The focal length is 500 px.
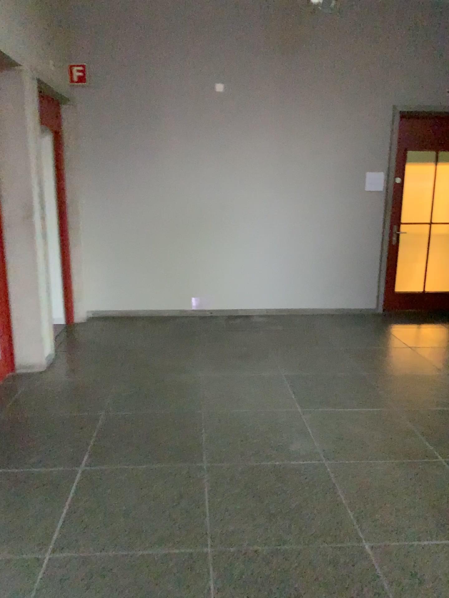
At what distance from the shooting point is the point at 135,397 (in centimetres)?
365

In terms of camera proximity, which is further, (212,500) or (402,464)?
(402,464)

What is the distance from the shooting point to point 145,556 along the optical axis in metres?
2.09

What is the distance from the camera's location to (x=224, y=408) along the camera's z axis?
348 centimetres

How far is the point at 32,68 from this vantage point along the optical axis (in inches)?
162

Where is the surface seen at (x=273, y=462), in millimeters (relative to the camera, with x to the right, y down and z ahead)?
(284, 965, 2805)

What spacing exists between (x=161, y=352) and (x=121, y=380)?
71cm

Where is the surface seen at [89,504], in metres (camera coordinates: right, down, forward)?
(-0.66, 1.04, 2.42)

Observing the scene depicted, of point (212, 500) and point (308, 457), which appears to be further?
point (308, 457)

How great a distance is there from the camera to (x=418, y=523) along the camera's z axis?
2.31m

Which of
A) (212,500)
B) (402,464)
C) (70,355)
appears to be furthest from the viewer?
(70,355)

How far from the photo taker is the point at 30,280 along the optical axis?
13.2 ft

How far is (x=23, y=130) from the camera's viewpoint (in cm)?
382

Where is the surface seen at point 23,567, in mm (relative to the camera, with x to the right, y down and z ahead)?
(-813, 1118, 2010)

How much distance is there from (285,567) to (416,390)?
220 cm

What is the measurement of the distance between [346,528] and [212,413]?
1325 mm

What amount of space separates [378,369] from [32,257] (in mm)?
3050

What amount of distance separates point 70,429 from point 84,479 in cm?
58

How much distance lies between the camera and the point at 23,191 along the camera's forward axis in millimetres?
3891

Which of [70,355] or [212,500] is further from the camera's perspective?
[70,355]

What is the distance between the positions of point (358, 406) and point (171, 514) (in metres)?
1.71

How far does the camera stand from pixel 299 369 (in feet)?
13.9

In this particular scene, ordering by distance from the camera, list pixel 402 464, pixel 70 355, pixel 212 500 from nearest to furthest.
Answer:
pixel 212 500 < pixel 402 464 < pixel 70 355
